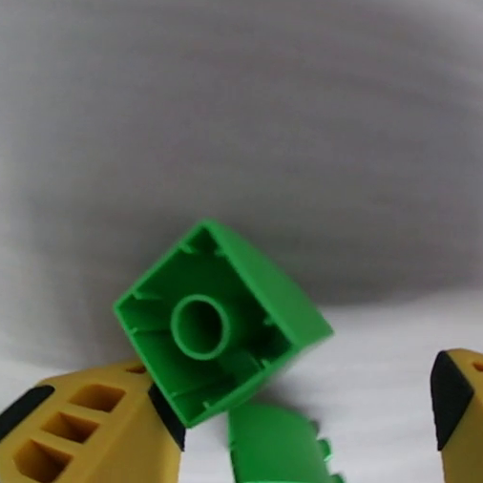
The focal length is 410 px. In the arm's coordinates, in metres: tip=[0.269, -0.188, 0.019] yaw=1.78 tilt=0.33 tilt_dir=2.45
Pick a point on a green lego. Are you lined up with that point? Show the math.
Green lego: at (249, 312)
Where the gripper would land: (293, 351)
Gap right in the image ≈ -0.014 m
Gap up in the image ≈ 0.026 m
Image right, in the arm's axes = (cos(yaw), sin(yaw)) = (cos(1.78), sin(1.78)) = (-0.208, 0.978)
Image up, in the arm's axes = (-sin(yaw), cos(yaw)) = (-0.978, -0.208)
Move = gap right * image right + gap up * image up = -0.014 * (-0.208, 0.978) + 0.026 * (-0.978, -0.208) = (-0.023, -0.019) m
Goal = tip + move = (0.269, -0.188) + (-0.023, -0.019) = (0.246, -0.207) m
Length of the move = sqrt((-0.023)^2 + (-0.019)^2) = 0.030 m
Lined up (within 0.02 m)? 0.030 >= 0.02, so no
